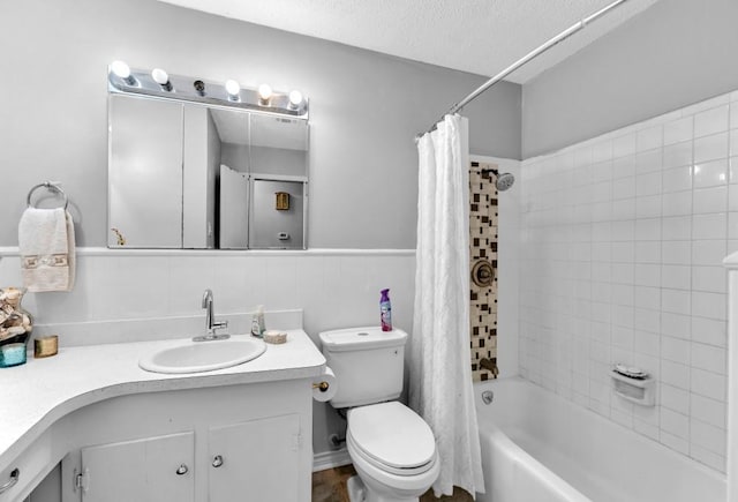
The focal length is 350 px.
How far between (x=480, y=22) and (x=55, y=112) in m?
2.04

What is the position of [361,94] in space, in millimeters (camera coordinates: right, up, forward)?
(-43, 908, 2039)

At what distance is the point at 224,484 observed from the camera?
50.6 inches

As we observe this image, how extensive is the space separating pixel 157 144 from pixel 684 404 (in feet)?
8.68

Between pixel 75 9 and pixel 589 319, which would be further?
pixel 589 319

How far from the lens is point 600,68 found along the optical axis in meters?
1.96

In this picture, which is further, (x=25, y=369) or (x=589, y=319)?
(x=589, y=319)

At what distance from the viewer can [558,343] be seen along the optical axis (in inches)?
85.0

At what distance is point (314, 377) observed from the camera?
136 centimetres

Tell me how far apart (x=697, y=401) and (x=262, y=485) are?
5.97 feet

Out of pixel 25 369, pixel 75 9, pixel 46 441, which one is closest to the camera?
pixel 46 441

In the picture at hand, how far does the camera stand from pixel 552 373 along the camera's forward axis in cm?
219

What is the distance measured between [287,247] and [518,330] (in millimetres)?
1679

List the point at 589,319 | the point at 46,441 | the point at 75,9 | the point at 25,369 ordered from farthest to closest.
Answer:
the point at 589,319 > the point at 75,9 > the point at 25,369 > the point at 46,441

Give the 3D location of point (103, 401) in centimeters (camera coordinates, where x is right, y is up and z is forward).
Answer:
(-88, -50, 117)

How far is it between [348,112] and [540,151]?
131 centimetres

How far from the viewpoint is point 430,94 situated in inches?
86.9

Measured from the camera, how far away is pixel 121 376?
121cm

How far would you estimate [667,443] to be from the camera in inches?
62.7

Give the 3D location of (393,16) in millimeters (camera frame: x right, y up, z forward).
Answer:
(125, 1176, 1770)

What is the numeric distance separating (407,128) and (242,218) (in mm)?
1113

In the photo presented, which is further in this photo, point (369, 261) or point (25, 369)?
point (369, 261)

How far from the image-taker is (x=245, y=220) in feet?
5.91
